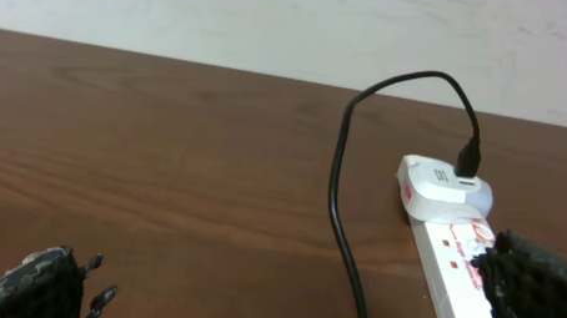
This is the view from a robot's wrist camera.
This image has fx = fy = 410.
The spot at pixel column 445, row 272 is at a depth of 307 millimetres.
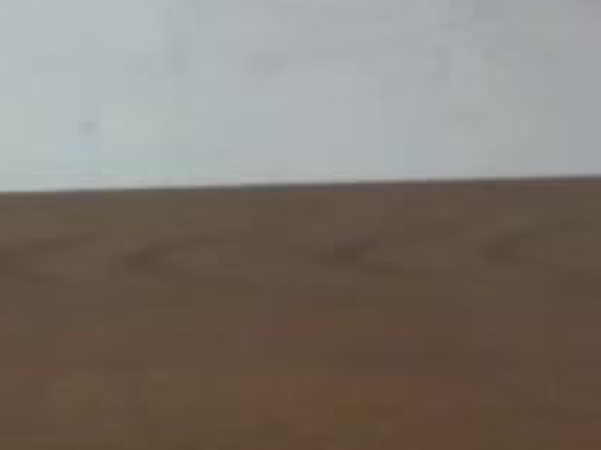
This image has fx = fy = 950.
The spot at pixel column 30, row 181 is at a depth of 597 millimetres.
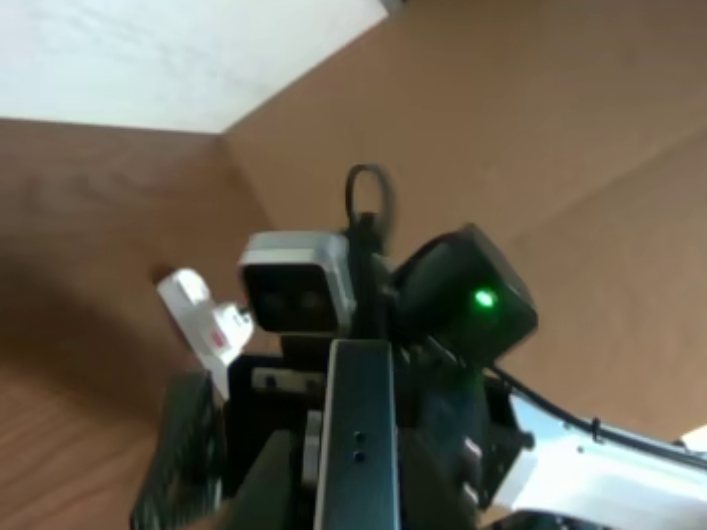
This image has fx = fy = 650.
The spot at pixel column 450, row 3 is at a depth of 996 millimetres.
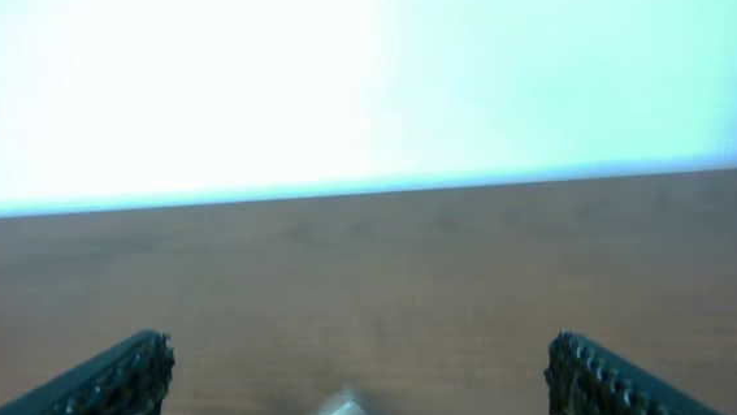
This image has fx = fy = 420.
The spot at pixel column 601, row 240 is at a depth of 538 millimetres.
